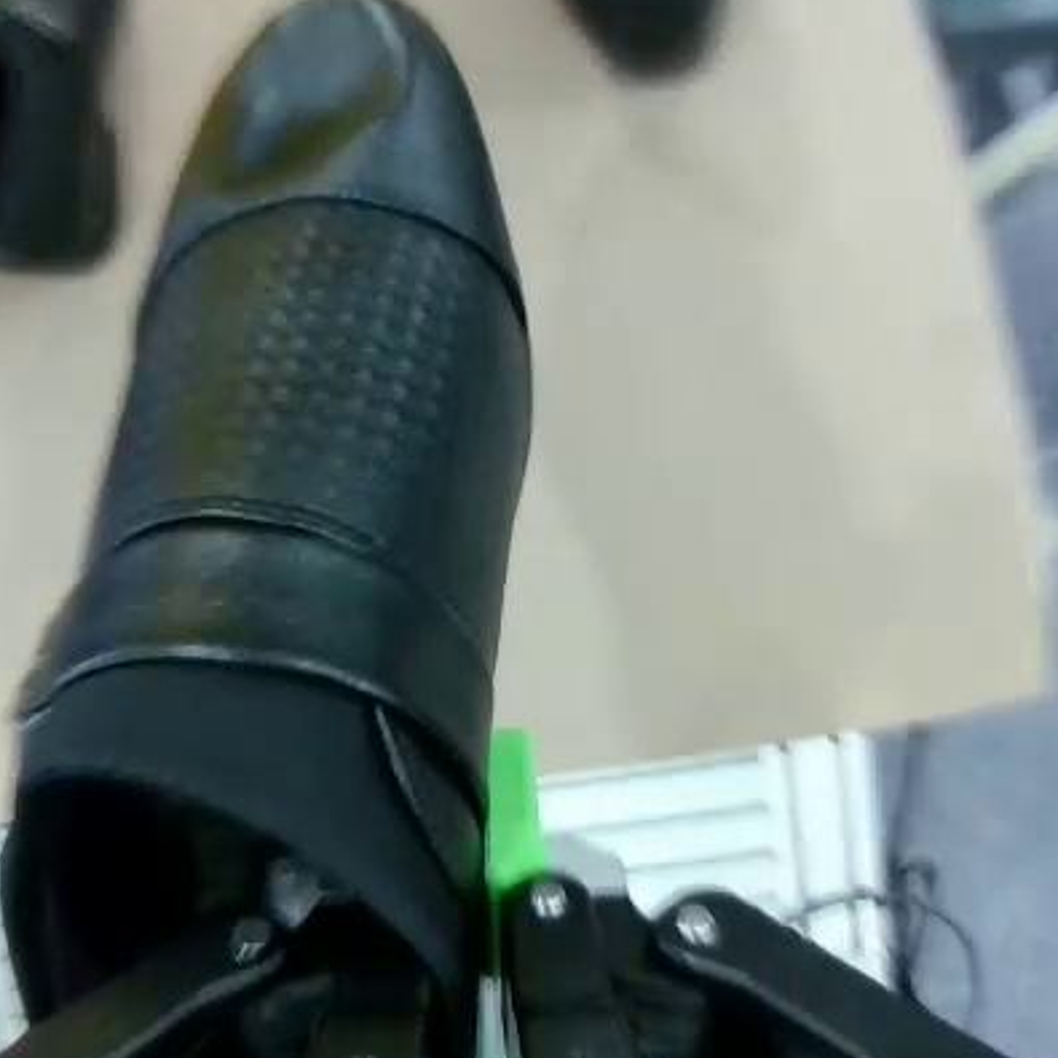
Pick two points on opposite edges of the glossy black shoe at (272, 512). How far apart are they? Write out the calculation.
Actual size ~ 6.1 cm
Opposite edges: (100, 497), (511, 533)
Apparent size = sqrt((511 - 100)**2 + (533 - 497)**2) = 413 px
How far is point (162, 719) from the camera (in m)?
0.100
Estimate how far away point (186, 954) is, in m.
0.094
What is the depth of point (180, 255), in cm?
15.2
